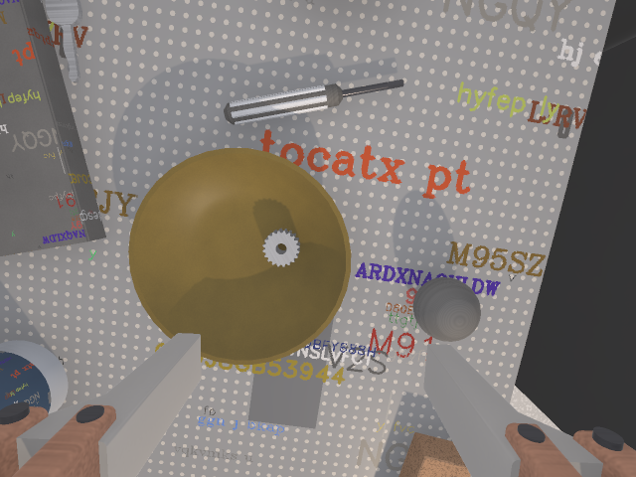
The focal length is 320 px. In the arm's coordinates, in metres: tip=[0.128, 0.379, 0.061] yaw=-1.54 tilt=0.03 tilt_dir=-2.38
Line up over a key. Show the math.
Key: at (67, 20)
Going straight down, the gripper lands at: (313, 279)
Offset right in the image ≈ -0.152 m
Offset up in the image ≈ 0.151 m
Image right, in the arm's axes = (cos(yaw), sin(yaw)) = (cos(-1.54), sin(-1.54)) = (0.031, -1.000)
Image up, in the arm's axes = (-sin(yaw), cos(yaw)) = (1.000, 0.031)
Move = offset right × image right + offset up × image up = -0.152 × (0.031, -1.000) + 0.151 × (1.000, 0.031) = (0.146, 0.157) m
Goal = tip + move = (0.128, 0.379) + (0.146, 0.157) = (0.274, 0.536) m
Distance to move = √(0.146² + 0.157²) = 0.214 m
Already lined up (within 0.02 m)? 0.214 ≥ 0.02, so no
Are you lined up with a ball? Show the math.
Ball: at (446, 309)
Going straight down, the gripper lands at: (313, 279)
Offset right in the image ≈ 0.078 m
Offset up in the image ≈ -0.007 m
Image right, in the arm's axes = (cos(yaw), sin(yaw)) = (cos(-1.54), sin(-1.54)) = (0.031, -1.000)
Image up, in the arm's axes = (-sin(yaw), cos(yaw)) = (1.000, 0.031)
Move = offset right × image right + offset up × image up = 0.078 × (0.031, -1.000) + (-0.007) × (1.000, 0.031) = (-0.005, -0.078) m
Goal = tip + move = (0.128, 0.379) + (-0.005, -0.078) = (0.123, 0.301) m
Distance to move = √((-0.005)² + (-0.078)²) = 0.078 m
Lined up (within 0.02 m)? 0.078 ≥ 0.02, so no
